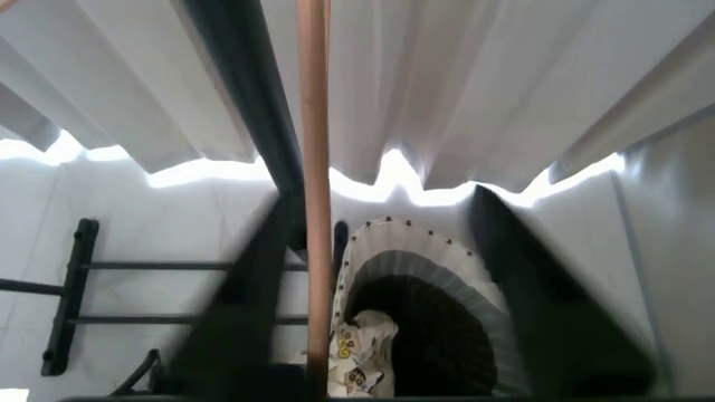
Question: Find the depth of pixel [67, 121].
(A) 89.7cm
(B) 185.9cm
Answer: (A) 89.7cm

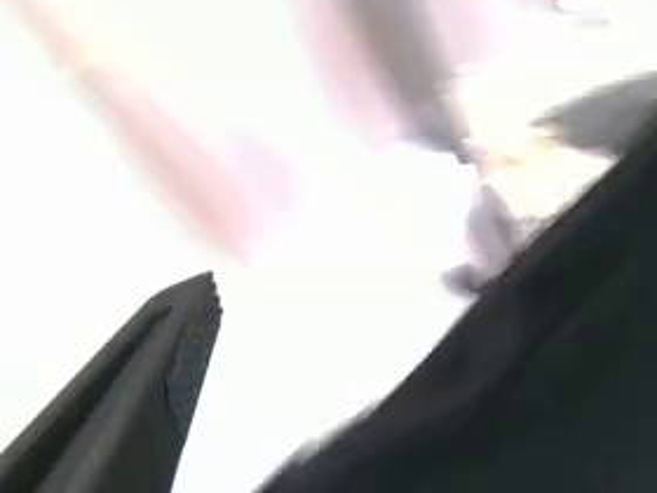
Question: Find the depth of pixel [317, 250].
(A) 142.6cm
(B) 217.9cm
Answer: (A) 142.6cm

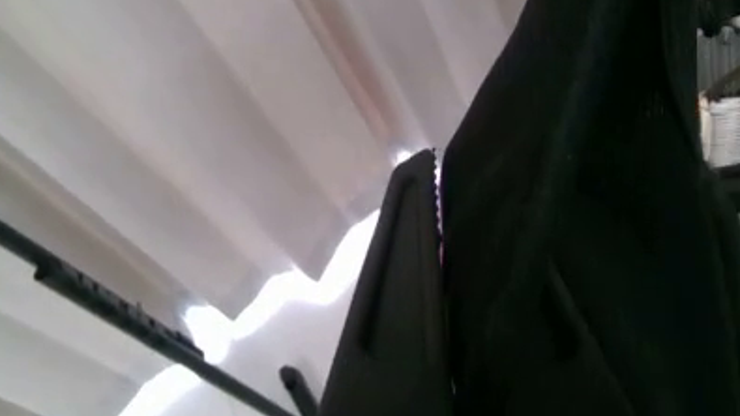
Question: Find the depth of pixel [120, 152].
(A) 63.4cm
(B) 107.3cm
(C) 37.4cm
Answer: (B) 107.3cm

